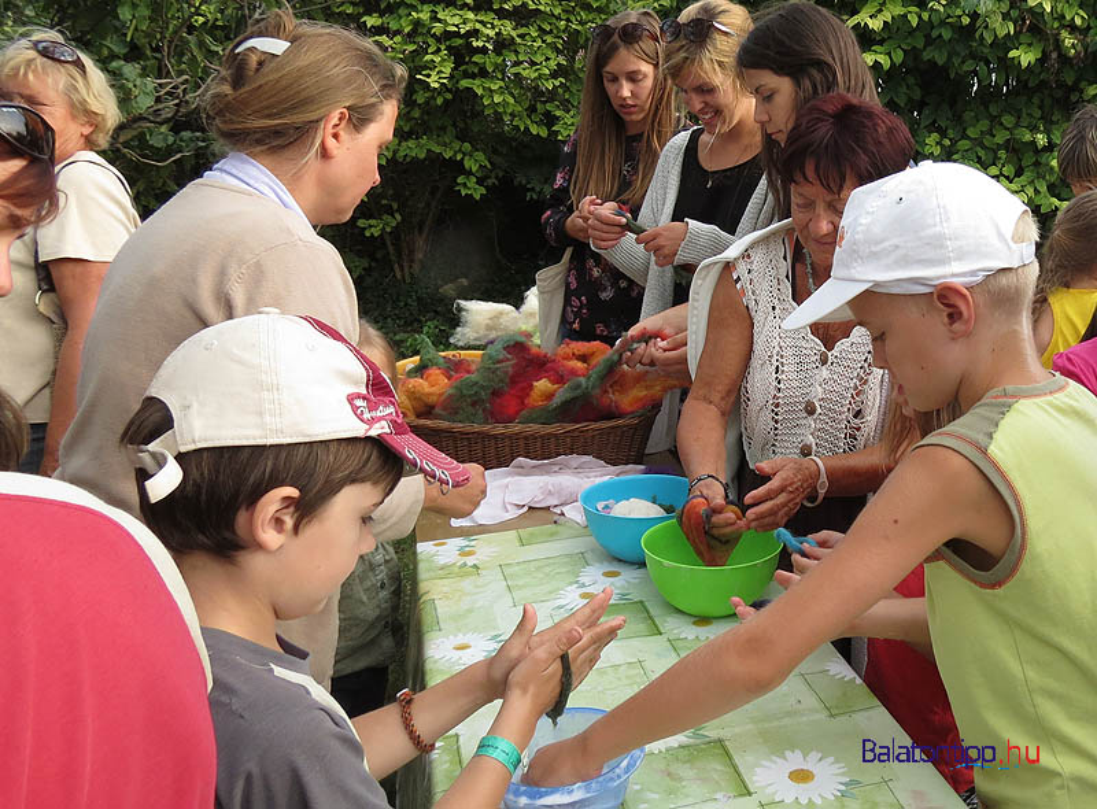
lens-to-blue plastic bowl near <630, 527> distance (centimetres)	180
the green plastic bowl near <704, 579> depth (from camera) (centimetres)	166
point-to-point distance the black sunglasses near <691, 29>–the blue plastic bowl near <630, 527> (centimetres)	93
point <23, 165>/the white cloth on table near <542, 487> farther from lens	white cloth on table near <542, 487>
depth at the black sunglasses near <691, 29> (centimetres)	229
